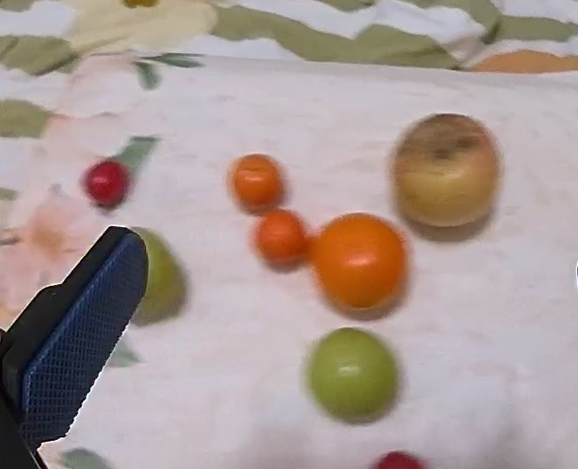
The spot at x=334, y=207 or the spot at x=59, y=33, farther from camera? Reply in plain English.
The spot at x=59, y=33 is more distant.
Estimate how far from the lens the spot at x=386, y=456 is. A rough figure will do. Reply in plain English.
I'd estimate 261 mm.
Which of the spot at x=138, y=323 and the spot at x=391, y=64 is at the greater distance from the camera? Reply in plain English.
The more distant is the spot at x=391, y=64.
